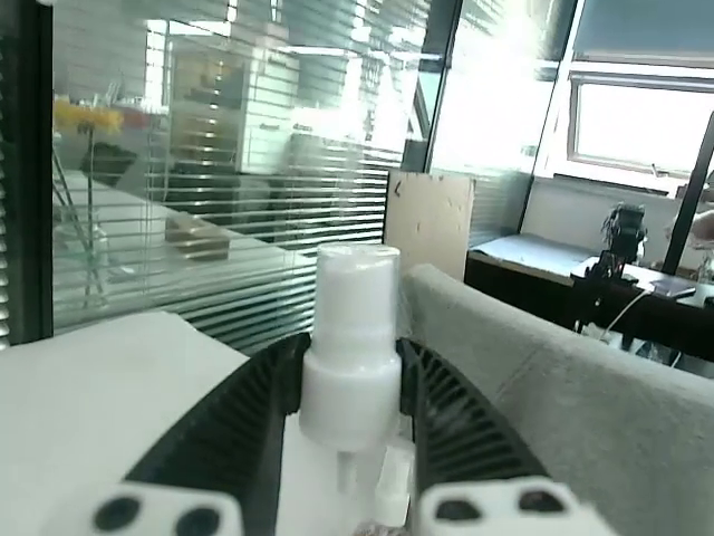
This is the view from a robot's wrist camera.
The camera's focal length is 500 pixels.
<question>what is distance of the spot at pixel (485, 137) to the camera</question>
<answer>6 feet</answer>
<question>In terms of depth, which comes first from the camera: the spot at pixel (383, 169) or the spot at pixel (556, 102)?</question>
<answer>the spot at pixel (383, 169)</answer>
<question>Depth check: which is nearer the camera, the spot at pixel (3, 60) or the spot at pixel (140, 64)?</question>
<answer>the spot at pixel (3, 60)</answer>
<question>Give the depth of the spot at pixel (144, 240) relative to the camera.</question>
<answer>3 feet</answer>
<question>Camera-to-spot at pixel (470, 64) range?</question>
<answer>5 feet</answer>
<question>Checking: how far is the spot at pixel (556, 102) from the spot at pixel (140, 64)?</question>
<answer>6 feet</answer>
